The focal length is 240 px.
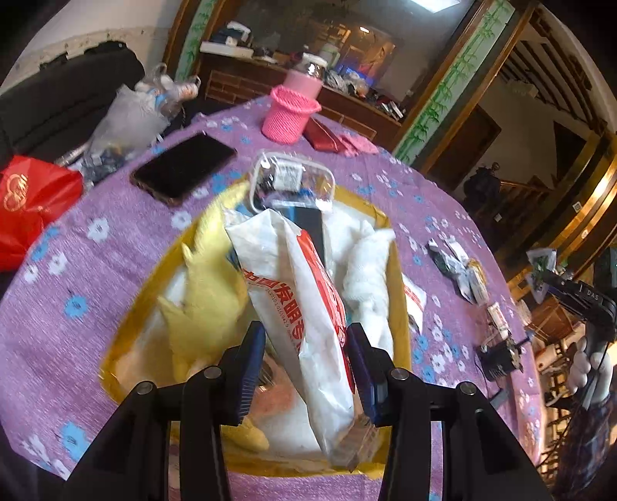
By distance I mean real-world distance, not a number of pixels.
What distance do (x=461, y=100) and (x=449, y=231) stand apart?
1108 millimetres

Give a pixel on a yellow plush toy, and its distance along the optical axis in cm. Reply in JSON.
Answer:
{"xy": [208, 293], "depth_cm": 13.7}

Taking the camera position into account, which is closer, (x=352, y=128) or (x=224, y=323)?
(x=224, y=323)

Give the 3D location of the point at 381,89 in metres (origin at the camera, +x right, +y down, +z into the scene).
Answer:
(0.443, -1.011, 1.029)

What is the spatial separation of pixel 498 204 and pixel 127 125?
12.980 ft

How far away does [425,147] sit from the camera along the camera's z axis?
4.010ft

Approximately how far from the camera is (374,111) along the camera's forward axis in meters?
1.002

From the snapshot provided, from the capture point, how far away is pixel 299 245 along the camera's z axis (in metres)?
0.101

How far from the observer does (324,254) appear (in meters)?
0.222

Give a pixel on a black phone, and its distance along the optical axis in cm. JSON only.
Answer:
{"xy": [185, 166], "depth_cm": 24.6}

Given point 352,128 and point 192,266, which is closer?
point 192,266

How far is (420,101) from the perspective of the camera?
3.068 ft

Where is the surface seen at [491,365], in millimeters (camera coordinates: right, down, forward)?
(283, 151, 252)

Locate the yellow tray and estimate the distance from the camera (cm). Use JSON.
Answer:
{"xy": [397, 293], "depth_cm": 21.4}

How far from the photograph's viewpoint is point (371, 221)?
307 millimetres

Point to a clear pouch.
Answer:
[291, 181]

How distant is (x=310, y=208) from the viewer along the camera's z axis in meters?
0.248

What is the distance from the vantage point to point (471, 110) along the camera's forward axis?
2.840 feet

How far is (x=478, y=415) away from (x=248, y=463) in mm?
116

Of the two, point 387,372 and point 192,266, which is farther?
point 192,266

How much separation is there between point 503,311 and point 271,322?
57.3 centimetres
